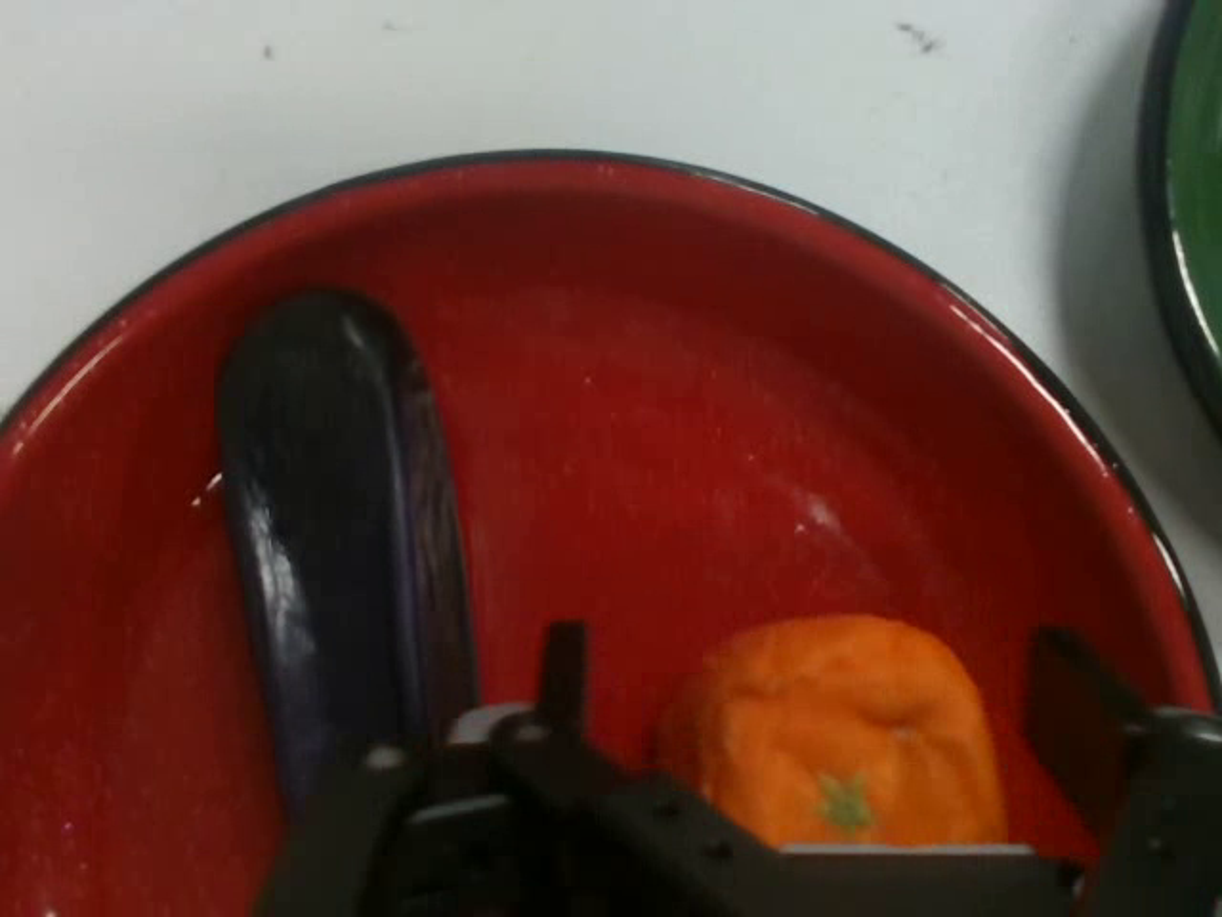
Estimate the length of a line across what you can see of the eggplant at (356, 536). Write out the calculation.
Actual span ~ 4.2 cm
Edges: (237, 559), (455, 518)
Span in the image = sqrt((455 - 237)**2 + (559 - 518)**2) = 222 px
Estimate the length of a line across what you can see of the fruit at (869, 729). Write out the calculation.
Actual span ~ 6.0 cm
Edges: (663, 729), (990, 729)
Span in the image = 990 - 663 = 327 px
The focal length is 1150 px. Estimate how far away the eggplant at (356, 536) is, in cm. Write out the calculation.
Distance from the camera = focal length * actual span / span in the image = 1150 * 4.2 / 222 = 21.8 cm
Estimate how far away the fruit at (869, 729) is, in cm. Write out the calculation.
Distance from the camera = focal length * actual span / span in the image = 1150 * 6.0 / 327 = 21.1 cm
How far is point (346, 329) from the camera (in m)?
0.23
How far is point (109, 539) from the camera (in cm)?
23.8
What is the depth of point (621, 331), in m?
0.25
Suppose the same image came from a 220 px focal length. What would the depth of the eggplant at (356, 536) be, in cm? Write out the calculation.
Distance from the camera = focal length * actual span / span in the image = 220 * 4.2 / 222 = 4.2 cm
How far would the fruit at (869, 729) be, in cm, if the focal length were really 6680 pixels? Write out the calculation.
Distance from the camera = focal length * actual span / span in the image = 6680 * 6.0 / 327 = 122.6 cm
